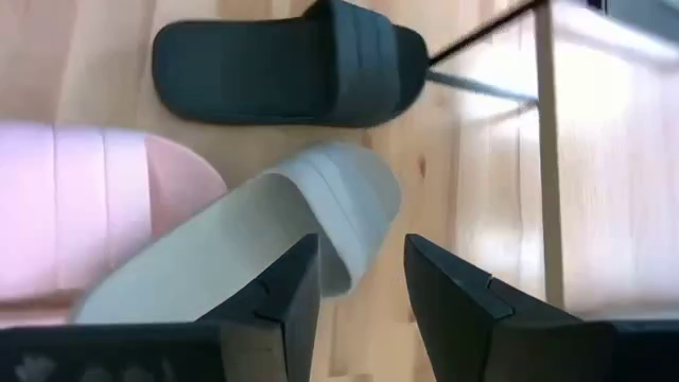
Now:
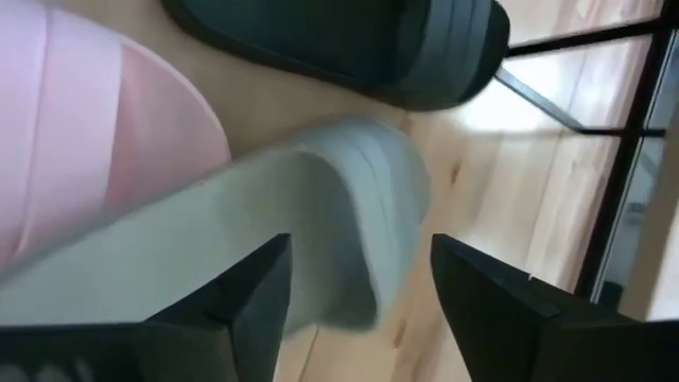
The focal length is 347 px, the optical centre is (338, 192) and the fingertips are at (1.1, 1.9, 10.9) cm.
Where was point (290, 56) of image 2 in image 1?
[257, 115]
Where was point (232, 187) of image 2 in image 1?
[227, 206]
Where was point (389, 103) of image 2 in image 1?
[348, 126]
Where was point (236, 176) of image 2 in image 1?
[227, 202]
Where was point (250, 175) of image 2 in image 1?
[238, 199]
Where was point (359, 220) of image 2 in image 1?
[320, 218]
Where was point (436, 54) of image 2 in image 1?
[355, 84]
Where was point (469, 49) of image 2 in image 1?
[385, 72]
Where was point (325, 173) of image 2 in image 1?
[288, 186]
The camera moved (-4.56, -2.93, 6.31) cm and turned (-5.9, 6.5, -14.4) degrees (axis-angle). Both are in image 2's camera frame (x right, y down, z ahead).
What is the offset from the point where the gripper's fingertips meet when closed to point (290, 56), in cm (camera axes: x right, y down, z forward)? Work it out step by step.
In image 1: (257, 115)
Lens distortion: small
Corrected for the turn = (257, 115) rotated by (5.9, -6.5, 14.4) degrees = (239, 50)
Parallax in x = 239 - 290 = -51 px
Pixels from centre = 239 - 338 = -99 px
Depth = (focal length × move right - pixels from centre × move ahead) / parallax = (347 × (-4.56) - (-99) × 6.31) / (-51) = (-1582.32 - (-624.69)) / (-51) = -957.63 / (-51) = 18.8 cm
Right of the camera = (x - centre x) × depth / focal length = (290 - 338) × 18.8 / 347 = -2.6 cm
Down from the camera = (y - centre y) × depth / focal length = (56 - 192) × 18.8 / 347 = -7.4 cm
From the fingertips = (right, down, depth) - fingertips = (-2.6, -7.4, 18.8) - (1.1, 1.9, 10.9) = (-3.7, -9.3, 7.9) cm
Is that point where the fingertips would close? no
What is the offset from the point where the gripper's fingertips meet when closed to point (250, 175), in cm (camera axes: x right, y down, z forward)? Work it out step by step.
In image 1: (238, 199)
Lens distortion: small
Corrected for the turn = (238, 199) rotated by (5.9, -6.5, 14.4) degrees = (199, 132)
Parallax in x = 199 - 250 = -51 px
Pixels from centre = 199 - 338 = -139 px
Depth = (focal length × move right - pixels from centre × move ahead) / parallax = (347 × (-4.56) - (-139) × 6.31) / (-51) = (-1582.32 - (-877.09)) / (-51) = -705.23 / (-51) = 13.8 cm
Right of the camera = (x - centre x) × depth / focal length = (250 - 338) × 13.8 / 347 = -3.5 cm
Down from the camera = (y - centre y) × depth / focal length = (175 - 192) × 13.8 / 347 = -0.7 cm
From the fingertips = (right, down, depth) - fingertips = (-3.5, -0.7, 13.8) - (1.1, 1.9, 10.9) = (-4.6, -2.6, 2.9) cm
Is that point where the fingertips would close? no
